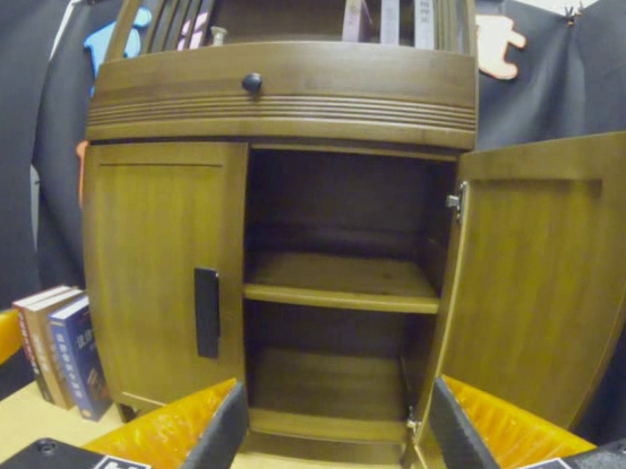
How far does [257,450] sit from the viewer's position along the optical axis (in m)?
0.49

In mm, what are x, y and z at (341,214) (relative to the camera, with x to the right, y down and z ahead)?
(53, -44, 677)

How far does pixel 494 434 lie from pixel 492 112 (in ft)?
2.95

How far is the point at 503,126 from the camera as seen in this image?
30.73 inches

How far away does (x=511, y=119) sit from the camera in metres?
0.77

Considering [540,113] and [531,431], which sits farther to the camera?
[540,113]

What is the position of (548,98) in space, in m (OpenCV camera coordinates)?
(0.609, -0.416, 0.739)

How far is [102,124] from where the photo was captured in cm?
42.8

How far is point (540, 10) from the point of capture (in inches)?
27.32

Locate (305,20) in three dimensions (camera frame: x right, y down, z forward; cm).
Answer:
(-2.6, -51.0, 63.5)

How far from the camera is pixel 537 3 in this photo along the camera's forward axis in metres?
0.70

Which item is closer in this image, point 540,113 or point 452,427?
point 452,427

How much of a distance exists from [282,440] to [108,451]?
1.775ft

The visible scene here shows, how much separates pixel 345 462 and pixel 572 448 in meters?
0.55

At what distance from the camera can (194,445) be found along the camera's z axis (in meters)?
0.09

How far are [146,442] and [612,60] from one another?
1.26 meters

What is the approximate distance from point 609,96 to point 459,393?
107.4 cm

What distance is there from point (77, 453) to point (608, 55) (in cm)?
127.7

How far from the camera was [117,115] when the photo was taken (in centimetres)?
42.4

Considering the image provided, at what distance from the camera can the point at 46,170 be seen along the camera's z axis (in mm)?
737
